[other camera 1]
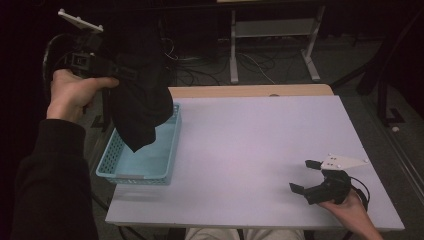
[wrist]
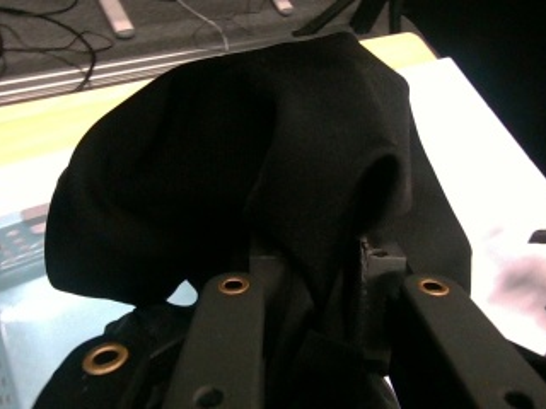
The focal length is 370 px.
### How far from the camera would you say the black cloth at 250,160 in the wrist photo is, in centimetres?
9

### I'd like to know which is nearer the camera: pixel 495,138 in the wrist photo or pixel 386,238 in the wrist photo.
pixel 386,238 in the wrist photo

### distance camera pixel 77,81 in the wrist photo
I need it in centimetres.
133

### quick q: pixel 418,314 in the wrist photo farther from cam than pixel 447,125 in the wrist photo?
no

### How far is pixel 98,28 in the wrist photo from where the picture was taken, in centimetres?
144

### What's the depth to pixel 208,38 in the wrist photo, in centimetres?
157

